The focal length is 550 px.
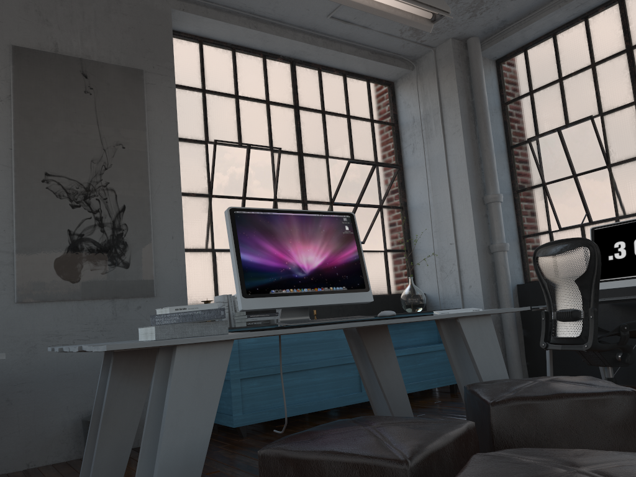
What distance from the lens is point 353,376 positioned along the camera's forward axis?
13.6 feet

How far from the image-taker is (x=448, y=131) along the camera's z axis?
525 cm

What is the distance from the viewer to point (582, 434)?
1.69 metres

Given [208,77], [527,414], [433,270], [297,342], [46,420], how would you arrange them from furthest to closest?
[433,270] > [208,77] > [297,342] > [46,420] > [527,414]

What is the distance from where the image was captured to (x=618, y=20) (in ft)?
15.1

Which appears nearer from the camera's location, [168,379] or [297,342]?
[168,379]

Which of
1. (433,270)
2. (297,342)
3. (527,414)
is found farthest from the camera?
(433,270)

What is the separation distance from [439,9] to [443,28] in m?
1.64

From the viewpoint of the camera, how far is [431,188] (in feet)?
17.8

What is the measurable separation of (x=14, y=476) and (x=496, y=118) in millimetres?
4917

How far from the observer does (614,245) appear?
3.95m

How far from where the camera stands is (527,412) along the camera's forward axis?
1716 millimetres

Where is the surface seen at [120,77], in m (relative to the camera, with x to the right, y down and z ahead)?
(-1.39, -1.24, 3.88)

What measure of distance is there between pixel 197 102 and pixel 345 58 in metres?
1.56

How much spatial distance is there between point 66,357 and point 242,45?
2993 mm

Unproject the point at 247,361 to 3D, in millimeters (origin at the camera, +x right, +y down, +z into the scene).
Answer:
(-469, 718, 3661)

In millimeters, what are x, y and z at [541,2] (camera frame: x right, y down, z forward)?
(1923, -2162, 4742)

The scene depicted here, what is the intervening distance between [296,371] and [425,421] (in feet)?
7.80

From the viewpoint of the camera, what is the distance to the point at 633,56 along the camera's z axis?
4.49 metres

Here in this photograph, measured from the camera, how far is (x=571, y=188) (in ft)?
16.3

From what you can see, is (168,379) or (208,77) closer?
(168,379)

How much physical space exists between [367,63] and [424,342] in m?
2.74

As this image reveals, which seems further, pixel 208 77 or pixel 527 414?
pixel 208 77
